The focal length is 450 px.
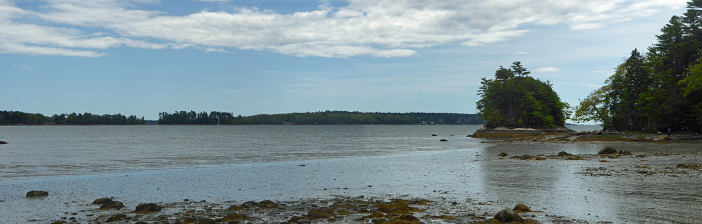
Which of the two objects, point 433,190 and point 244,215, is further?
point 433,190

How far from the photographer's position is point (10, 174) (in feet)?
70.5

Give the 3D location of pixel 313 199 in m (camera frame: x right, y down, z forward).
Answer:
(-1.12, 2.62, 13.40)

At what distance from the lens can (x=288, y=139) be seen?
77.9 metres

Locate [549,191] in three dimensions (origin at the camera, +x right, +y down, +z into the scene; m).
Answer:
(6.15, 2.48, 13.93)

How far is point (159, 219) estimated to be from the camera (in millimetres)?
10195

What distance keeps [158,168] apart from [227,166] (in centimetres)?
376

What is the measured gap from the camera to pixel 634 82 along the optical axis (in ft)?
206

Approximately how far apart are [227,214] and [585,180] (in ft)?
42.3

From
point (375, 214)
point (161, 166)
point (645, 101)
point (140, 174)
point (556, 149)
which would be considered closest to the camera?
point (375, 214)

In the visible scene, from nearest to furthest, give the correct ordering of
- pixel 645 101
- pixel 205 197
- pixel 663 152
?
pixel 205 197 → pixel 663 152 → pixel 645 101

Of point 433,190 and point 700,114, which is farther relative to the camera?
point 700,114

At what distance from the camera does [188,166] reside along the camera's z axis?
26.6m

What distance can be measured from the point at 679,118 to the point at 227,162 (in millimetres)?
51429

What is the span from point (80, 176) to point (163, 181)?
5122 mm

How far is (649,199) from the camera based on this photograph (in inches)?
465

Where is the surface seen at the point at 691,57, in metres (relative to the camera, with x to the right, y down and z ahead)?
(44.46, -7.06, 58.62)

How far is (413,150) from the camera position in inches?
1767

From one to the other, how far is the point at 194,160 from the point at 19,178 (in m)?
12.3

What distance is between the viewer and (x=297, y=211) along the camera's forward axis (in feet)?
37.0

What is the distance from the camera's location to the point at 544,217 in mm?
9797

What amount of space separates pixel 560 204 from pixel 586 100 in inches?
2931

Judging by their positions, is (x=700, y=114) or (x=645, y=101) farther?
(x=645, y=101)
